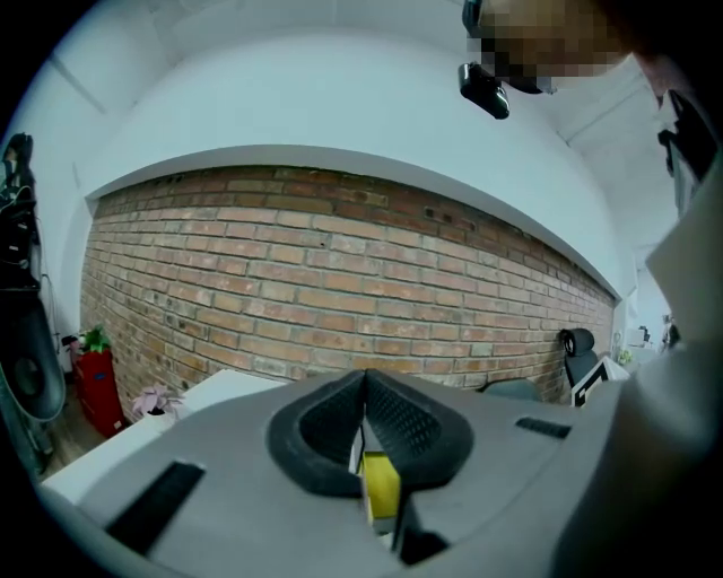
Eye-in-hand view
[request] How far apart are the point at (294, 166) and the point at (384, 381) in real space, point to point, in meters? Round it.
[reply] approximately 0.67m
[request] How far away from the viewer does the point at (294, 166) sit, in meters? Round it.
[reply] approximately 0.50m
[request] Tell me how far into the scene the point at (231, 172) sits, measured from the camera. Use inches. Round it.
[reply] approximately 18in
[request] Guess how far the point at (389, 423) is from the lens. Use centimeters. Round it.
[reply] approximately 8cm
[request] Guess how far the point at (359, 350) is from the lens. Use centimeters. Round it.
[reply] approximately 49cm
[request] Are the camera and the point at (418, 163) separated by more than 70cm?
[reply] no
